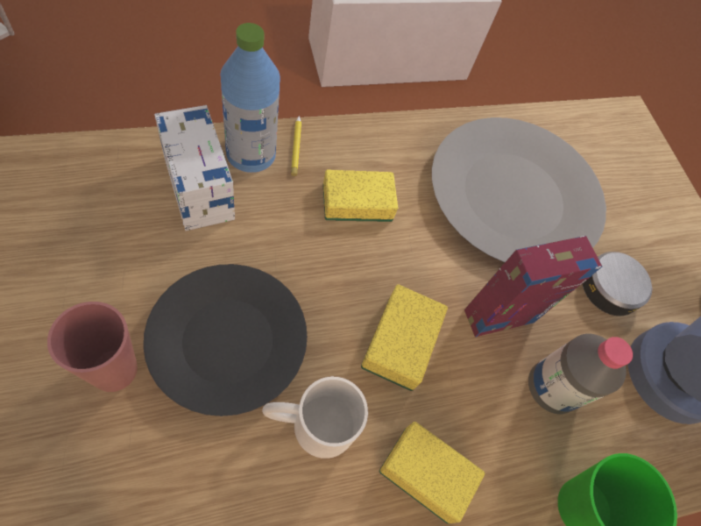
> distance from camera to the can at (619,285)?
Approximately 0.729 meters.
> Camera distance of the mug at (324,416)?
0.621 meters or so.
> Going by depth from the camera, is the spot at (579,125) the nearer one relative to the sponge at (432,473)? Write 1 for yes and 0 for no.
0
